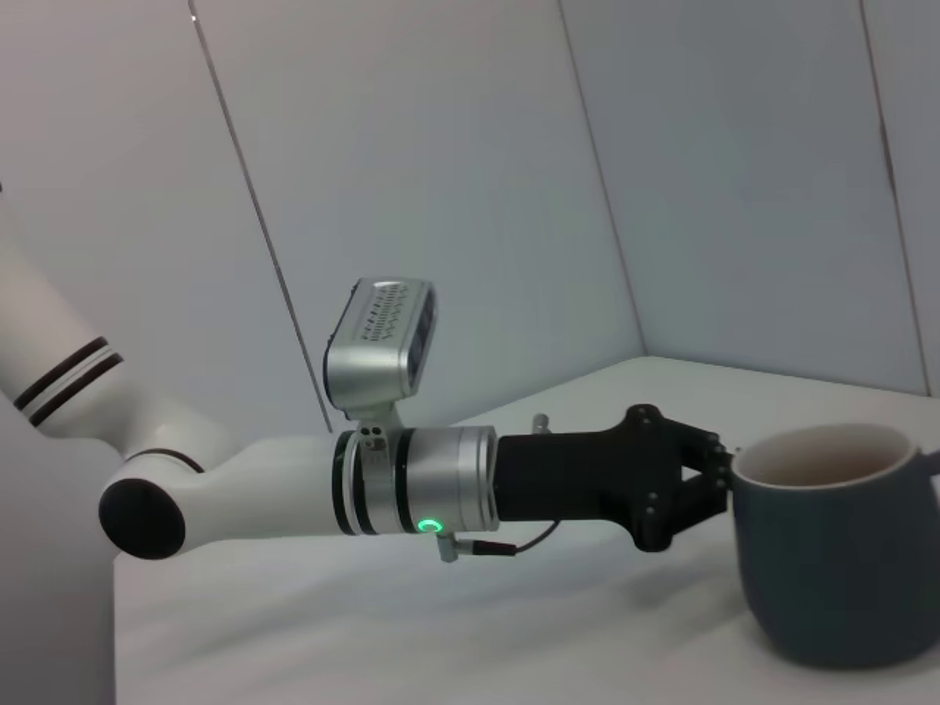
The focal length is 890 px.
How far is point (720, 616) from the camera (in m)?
0.46
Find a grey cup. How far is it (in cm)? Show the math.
Location: (837, 514)
Opposite edges: (836, 426), (836, 667)
Apparent size = 667 - 426 = 241 px
Real size: about 11.0 cm
Depth = focal length * real size / apparent size = 890 * 11.0 / 241 = 40.6 cm
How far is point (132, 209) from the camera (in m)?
0.83
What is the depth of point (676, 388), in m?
0.88
